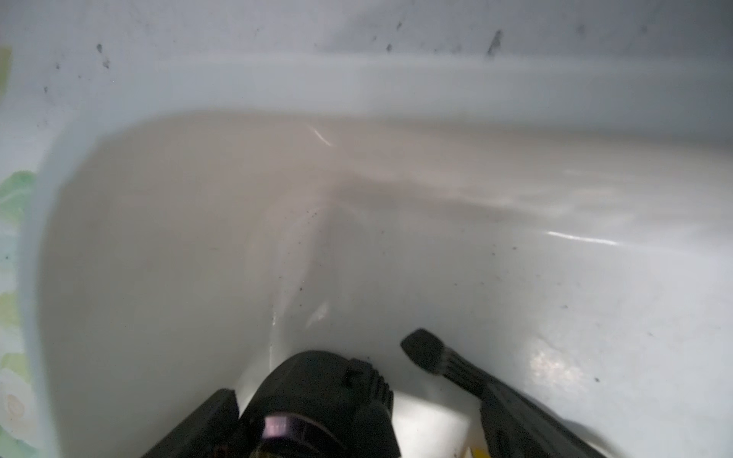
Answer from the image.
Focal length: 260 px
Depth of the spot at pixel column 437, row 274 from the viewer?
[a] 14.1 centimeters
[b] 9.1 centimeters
[b]
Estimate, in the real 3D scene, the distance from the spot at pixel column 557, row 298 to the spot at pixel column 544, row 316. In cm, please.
0.7 centimeters
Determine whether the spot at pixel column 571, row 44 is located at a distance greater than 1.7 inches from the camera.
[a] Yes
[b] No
[a]
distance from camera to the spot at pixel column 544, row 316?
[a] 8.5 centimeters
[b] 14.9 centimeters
[a]
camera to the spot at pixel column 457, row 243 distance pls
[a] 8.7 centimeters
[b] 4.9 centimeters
[a]
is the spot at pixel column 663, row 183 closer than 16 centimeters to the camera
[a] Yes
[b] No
[a]
